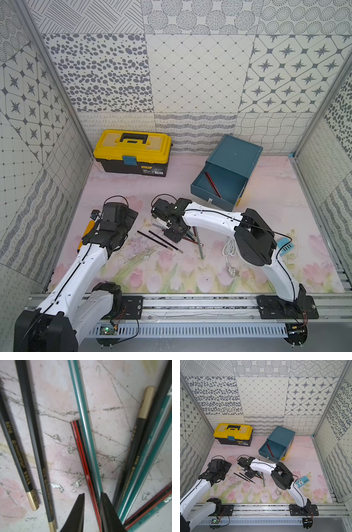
how far in front of the tool tip is the red-and-black pencil located at column 86, row 464, along the approach
About 0.6 inches
If the end effector should aim straight at the red-and-black pencil located at column 86, row 464, what in-plane move is needed?
0.2 inches left, 1.1 inches up
